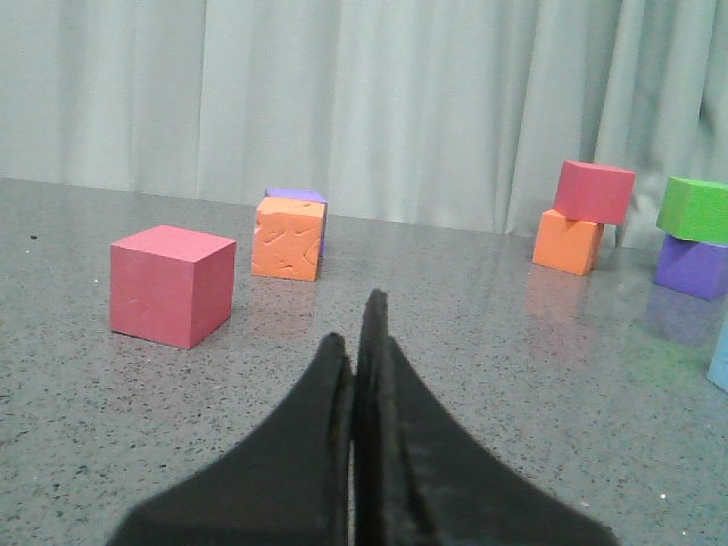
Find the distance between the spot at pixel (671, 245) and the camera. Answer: 0.627 metres
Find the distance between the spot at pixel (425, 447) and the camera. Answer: 0.076 metres
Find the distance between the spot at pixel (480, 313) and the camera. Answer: 0.491 metres
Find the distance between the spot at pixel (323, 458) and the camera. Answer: 0.072 metres
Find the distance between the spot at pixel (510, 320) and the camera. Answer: 0.484 metres
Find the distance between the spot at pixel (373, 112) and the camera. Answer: 0.762 metres
